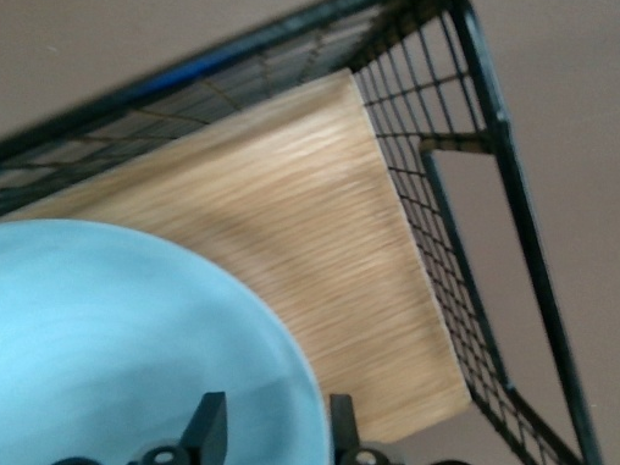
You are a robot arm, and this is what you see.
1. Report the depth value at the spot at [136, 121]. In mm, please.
Depth: 99 millimeters.
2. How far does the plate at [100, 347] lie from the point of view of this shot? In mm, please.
Close to 179 millimeters.
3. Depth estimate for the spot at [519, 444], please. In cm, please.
That's 17.2 centimeters.
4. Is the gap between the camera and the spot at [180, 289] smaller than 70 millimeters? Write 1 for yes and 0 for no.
0
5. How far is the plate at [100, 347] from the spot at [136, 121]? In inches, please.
Straight line: 4.4 inches.
